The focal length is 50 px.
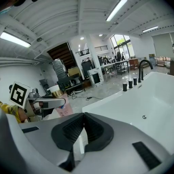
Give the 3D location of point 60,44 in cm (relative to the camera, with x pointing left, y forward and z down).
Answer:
(132.1, 200.5, -219.5)

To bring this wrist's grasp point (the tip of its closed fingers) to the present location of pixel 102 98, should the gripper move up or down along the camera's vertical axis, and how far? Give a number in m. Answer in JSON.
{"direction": "down", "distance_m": 0.278}

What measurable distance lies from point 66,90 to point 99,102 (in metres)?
2.04

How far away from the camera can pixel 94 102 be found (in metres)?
1.38

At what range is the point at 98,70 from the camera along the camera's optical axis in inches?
83.72

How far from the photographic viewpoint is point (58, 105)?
6.05 inches

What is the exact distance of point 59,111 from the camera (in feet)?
0.57

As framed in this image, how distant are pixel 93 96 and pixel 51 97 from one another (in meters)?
1.58

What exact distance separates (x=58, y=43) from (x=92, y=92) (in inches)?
110.16

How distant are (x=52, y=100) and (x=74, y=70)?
2489 mm

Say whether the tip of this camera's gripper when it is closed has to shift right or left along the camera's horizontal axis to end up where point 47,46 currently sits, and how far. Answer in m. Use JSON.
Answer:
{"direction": "left", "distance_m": 1.883}

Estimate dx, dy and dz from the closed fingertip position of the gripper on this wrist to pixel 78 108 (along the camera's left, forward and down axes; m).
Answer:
(0.212, 1.218, 0.533)

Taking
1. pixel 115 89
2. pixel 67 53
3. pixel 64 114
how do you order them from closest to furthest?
pixel 64 114 < pixel 115 89 < pixel 67 53

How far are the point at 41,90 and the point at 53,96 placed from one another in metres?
3.47

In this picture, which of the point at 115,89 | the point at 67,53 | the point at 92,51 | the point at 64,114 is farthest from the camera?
the point at 67,53

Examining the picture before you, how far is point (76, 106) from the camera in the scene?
141.2 cm

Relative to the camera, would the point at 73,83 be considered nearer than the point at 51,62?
Yes

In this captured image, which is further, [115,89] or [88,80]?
[88,80]

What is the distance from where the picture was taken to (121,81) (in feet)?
6.58

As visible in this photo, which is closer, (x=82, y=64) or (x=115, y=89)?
(x=115, y=89)

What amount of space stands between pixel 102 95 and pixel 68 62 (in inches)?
130.98

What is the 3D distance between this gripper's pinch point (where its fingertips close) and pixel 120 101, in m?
0.47

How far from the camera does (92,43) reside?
83.01 inches

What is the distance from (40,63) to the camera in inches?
111.84

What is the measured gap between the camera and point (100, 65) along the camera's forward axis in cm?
271.7

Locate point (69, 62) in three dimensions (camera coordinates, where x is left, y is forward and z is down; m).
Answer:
(1.301, 3.462, -1.798)

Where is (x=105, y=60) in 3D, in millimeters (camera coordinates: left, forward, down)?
(-1054, 2656, -1488)
